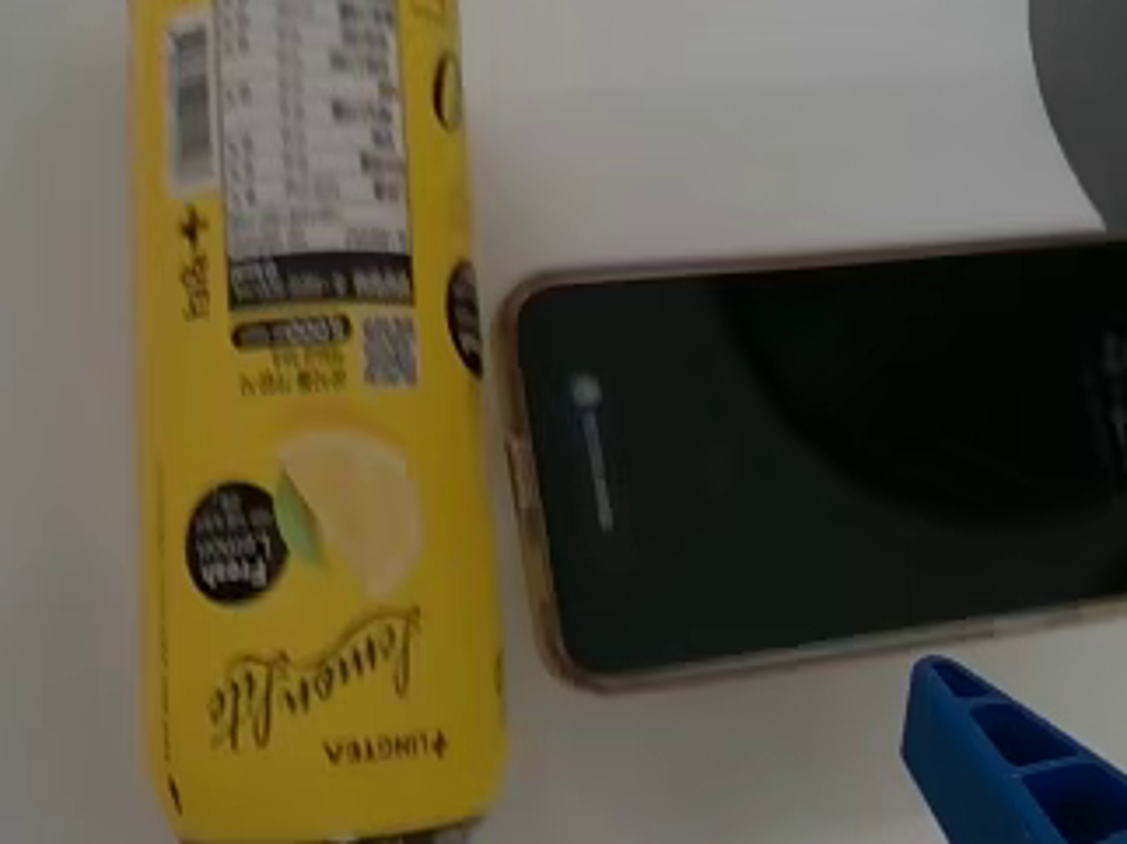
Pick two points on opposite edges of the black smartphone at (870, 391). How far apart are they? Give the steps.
Real size ≈ 7.8 cm
Edge pixels: (852, 252), (905, 644)
Size in the image = √((905 − 852)² + (644 − 252)²) = 396 px
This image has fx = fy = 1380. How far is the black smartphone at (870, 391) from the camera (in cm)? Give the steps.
Distance = focal length × real size ÷ size in the image = 1380 × 7.8 ÷ 396 = 27.2 cm
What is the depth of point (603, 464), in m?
0.258
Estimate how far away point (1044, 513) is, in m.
0.275
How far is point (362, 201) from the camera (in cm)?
23.0
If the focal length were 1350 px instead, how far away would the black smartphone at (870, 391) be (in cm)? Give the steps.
Distance = focal length × real size ÷ size in the image = 1350 × 7.8 ÷ 396 = 26.6 cm
